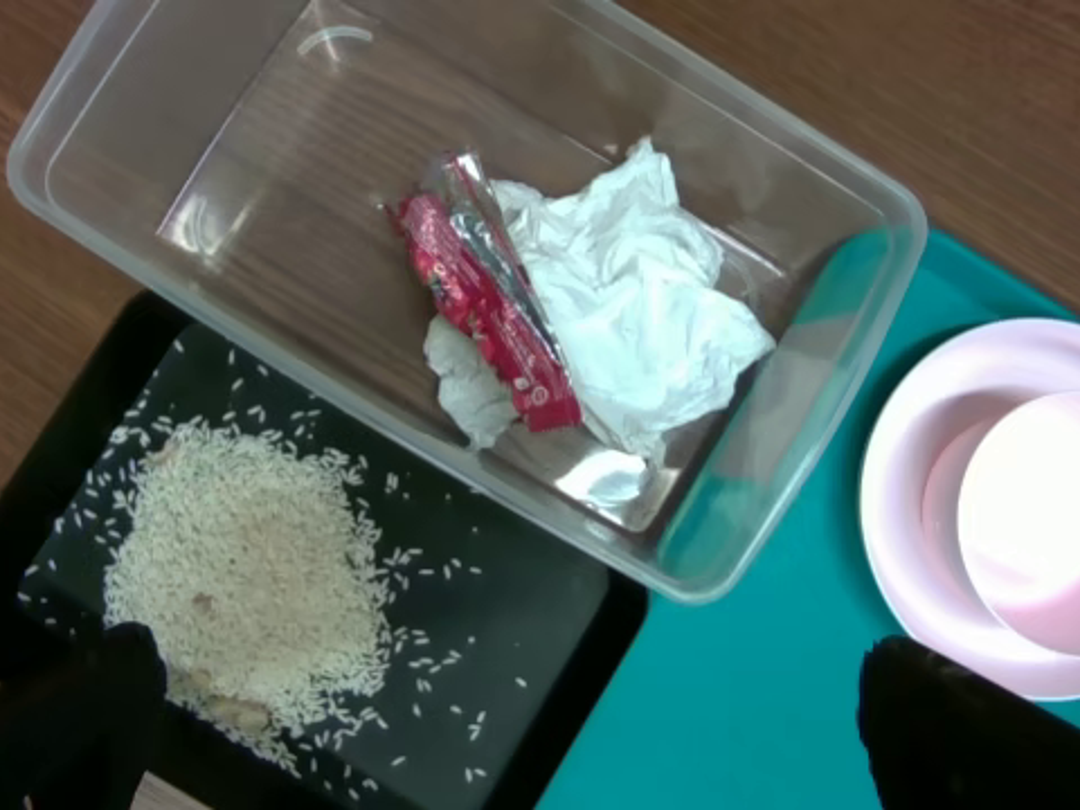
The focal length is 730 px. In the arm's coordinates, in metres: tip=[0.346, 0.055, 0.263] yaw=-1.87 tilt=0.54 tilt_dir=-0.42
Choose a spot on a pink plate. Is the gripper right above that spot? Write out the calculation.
Pink plate: at (896, 482)
Spot straight below the gripper: (472, 517)
Error right in the picture ≈ 0.212 m
Error up in the picture ≈ 0.019 m
Picture right, in the arm's axes = (cos(yaw), sin(yaw)) = (cos(-1.87), sin(-1.87)) = (-0.295, -0.956)
Picture up, in the arm's axes = (-sin(yaw), cos(yaw)) = (0.956, -0.295)
Move = error right * picture right + error up * picture up = 0.212 * (-0.295, -0.956) + 0.019 * (0.956, -0.295) = (-0.044, -0.208) m
Goal = tip + move = (0.346, 0.055) + (-0.044, -0.208) = (0.302, -0.153) m
Distance to move = sqrt((-0.044)^2 + (-0.208)^2) = 0.213 m
Lined up (within 0.02 m)? 0.213 >= 0.02, so no
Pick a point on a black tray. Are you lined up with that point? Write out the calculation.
Black tray: at (514, 608)
Spot straight below the gripper: (472, 517)
Error right in the picture ≈ 0.021 m
Error up in the picture ≈ -0.045 m
Picture right, in the arm's axes = (cos(yaw), sin(yaw)) = (cos(-1.87), sin(-1.87)) = (-0.295, -0.956)
Picture up, in the arm's axes = (-sin(yaw), cos(yaw)) = (0.956, -0.295)
Move = error right * picture right + error up * picture up = 0.021 * (-0.295, -0.956) + (-0.045) * (0.956, -0.295) = (-0.049, -0.007) m
Goal = tip + move = (0.346, 0.055) + (-0.049, -0.007) = (0.297, 0.048) m
Distance to move = sqrt((-0.049)^2 + (-0.007)^2) = 0.049 m
Lined up (within 0.02 m)? 0.049 >= 0.02, so no
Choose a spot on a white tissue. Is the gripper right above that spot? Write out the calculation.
White tissue: at (637, 295)
Spot straight below the gripper: (472, 517)
Error right in the picture ≈ 0.075 m
Error up in the picture ≈ 0.106 m
Picture right, in the arm's axes = (cos(yaw), sin(yaw)) = (cos(-1.87), sin(-1.87)) = (-0.295, -0.956)
Picture up, in the arm's axes = (-sin(yaw), cos(yaw)) = (0.956, -0.295)
Move = error right * picture right + error up * picture up = 0.075 * (-0.295, -0.956) + 0.106 * (0.956, -0.295) = (0.079, -0.103) m
Goal = tip + move = (0.346, 0.055) + (0.079, -0.103) = (0.425, -0.048) m
Distance to move = sqrt(0.079^2 + (-0.103)^2) = 0.130 m
Lined up (within 0.02 m)? 0.130 >= 0.02, so no
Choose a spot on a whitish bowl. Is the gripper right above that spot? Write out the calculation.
Whitish bowl: at (1076, 518)
Spot straight below the gripper: (472, 517)
Error right in the picture ≈ 0.309 m
Error up in the picture ≈ 0.001 m
Picture right, in the arm's axes = (cos(yaw), sin(yaw)) = (cos(-1.87), sin(-1.87)) = (-0.295, -0.956)
Picture up, in the arm's axes = (-sin(yaw), cos(yaw)) = (0.956, -0.295)
Move = error right * picture right + error up * picture up = 0.309 * (-0.295, -0.956) + 0.001 * (0.956, -0.295) = (-0.090, -0.296) m
Goal = tip + move = (0.346, 0.055) + (-0.090, -0.296) = (0.256, -0.241) m
Distance to move = sqrt((-0.090)^2 + (-0.296)^2) = 0.309 m
Lined up (within 0.02 m)? 0.309 >= 0.02, so no
